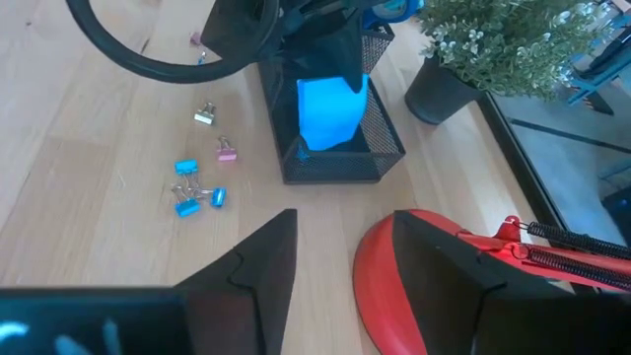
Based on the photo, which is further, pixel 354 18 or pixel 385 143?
pixel 385 143

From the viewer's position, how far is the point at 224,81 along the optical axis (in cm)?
33.4

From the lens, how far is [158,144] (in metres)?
0.266

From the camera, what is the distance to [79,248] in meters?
0.204

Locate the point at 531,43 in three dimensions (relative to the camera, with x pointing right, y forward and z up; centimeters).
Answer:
(20.3, 29.6, 12.4)

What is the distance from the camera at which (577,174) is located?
2160mm

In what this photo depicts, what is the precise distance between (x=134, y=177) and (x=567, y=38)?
396 mm

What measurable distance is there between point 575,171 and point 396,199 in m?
2.503

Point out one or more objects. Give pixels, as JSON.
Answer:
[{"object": "organizer", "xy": [380, 148]}]

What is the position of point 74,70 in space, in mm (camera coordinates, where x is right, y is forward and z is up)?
(-203, 273, 91)

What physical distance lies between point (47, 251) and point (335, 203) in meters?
0.214

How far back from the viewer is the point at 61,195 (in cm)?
21.6

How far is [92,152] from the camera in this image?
0.241 m

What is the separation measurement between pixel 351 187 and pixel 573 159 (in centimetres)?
266.0

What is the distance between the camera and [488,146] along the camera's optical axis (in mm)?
470

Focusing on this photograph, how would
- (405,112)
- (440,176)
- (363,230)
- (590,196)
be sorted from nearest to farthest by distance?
(363,230) < (440,176) < (405,112) < (590,196)

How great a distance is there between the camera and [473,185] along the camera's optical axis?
40.4cm
